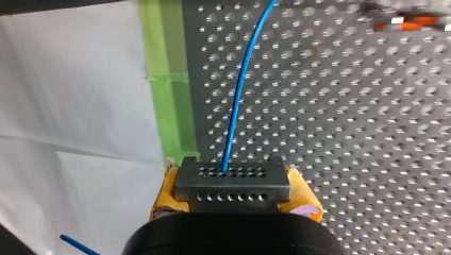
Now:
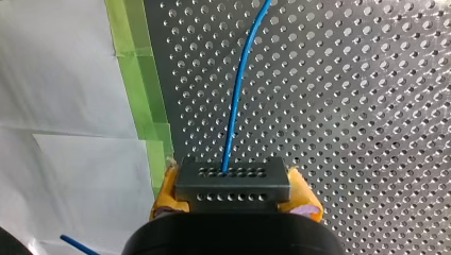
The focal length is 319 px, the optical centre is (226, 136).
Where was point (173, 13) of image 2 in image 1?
[214, 38]
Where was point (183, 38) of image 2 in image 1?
[221, 66]
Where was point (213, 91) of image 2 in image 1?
[249, 124]
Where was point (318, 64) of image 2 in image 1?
[371, 104]
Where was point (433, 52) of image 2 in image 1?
out of view
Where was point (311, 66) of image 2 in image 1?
[362, 105]
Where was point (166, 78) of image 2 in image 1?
[199, 105]
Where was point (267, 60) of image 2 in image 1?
[313, 95]
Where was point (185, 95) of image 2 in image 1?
[218, 124]
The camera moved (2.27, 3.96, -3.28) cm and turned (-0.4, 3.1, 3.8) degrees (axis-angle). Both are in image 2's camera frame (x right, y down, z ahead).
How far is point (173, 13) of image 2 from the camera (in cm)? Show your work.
Match in image 1: (214, 38)
Lens distortion: small
Corrected for the turn = (214, 38) rotated by (0.4, -3.1, -3.8) degrees = (190, 37)
Disparity in y = 37 - 13 = 24 px
Pixels from centre = 37 - 136 = -99 px
Depth = (focal length * move down - pixels from centre * move ahead) / disparity = (319 * 3.96 - (-99) * (-3.28)) / 24 = (1263.24 - 324.72) / 24 = 938.52 / 24 = 39.1 cm
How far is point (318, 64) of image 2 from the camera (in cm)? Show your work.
Match in image 1: (371, 104)
Lens distortion: small
Corrected for the turn = (371, 104) rotated by (0.4, -3.1, -3.8) degrees = (348, 94)
Disparity in x = 348 - 318 = 30 px
Pixels from centre = 348 - 226 = 122 px
Depth = (focal length * move right - pixels from centre * move ahead) / disparity = (319 * 2.27 - 122 * (-3.28)) / 30 = (724.13 - (-400.16)) / 30 = 1124.29 / 30 = 37.5 cm
